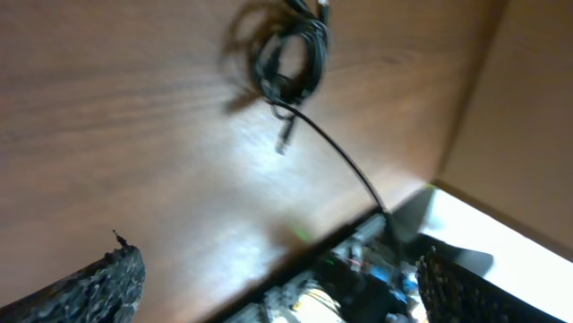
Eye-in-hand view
* **the spot at pixel 257,45 distance from viewpoint:** 27.7 centimetres
* **nearer of the spot at pixel 345,299 and the spot at pixel 380,161:** The spot at pixel 345,299
* **the spot at pixel 367,85 depth:** 42.3 centimetres
* **the spot at pixel 257,45–the spot at pixel 493,288 distance:** 26.3 centimetres
* **foreground pick, the spot at pixel 277,231 vs the spot at pixel 493,288:** The spot at pixel 493,288
* **the spot at pixel 538,205 distance to camera:** 71.5 centimetres
* **range the spot at pixel 277,231 to the spot at pixel 380,161:** 25.5 centimetres
